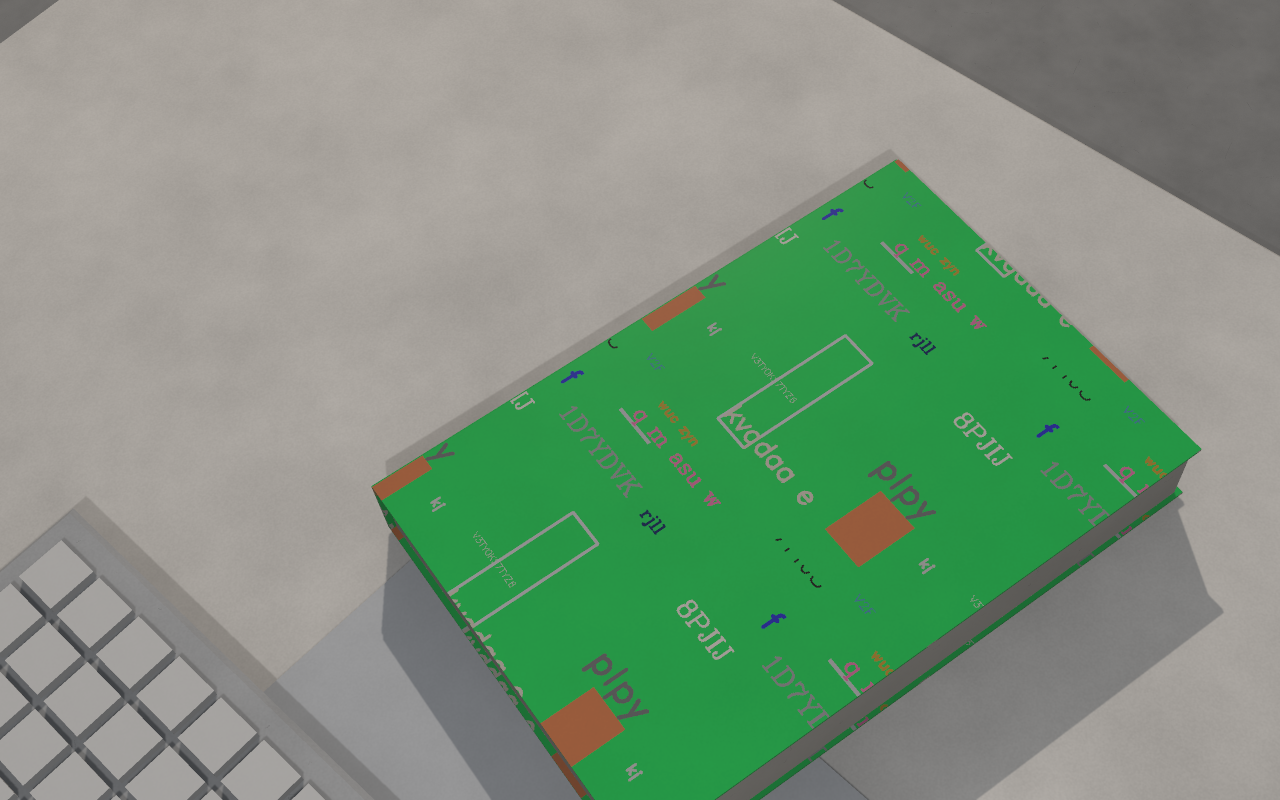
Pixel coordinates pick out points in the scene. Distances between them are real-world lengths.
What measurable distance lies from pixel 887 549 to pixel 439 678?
13.6cm

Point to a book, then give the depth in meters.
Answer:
(781, 499), 0.490 meters

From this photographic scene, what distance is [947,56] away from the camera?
1.616 meters

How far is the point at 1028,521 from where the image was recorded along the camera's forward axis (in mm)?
481

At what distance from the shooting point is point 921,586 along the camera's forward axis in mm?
473

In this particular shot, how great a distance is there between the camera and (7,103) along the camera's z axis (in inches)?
24.79

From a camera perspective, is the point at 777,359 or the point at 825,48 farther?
the point at 825,48

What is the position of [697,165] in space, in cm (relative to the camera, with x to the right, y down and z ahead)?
(2.0, -8.2, 59.2)

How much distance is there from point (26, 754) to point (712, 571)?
0.200 metres

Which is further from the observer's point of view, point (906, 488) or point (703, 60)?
point (703, 60)

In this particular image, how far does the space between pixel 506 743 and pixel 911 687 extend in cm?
11.7

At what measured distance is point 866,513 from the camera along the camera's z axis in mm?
486

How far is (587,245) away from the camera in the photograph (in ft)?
1.895

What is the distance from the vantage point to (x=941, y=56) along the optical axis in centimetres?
161.6

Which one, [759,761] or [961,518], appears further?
[961,518]

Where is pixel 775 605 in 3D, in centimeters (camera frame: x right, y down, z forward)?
(3.8, 5.7, 47.3)

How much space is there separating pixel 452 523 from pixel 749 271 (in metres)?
0.124

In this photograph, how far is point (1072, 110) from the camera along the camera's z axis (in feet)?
5.155
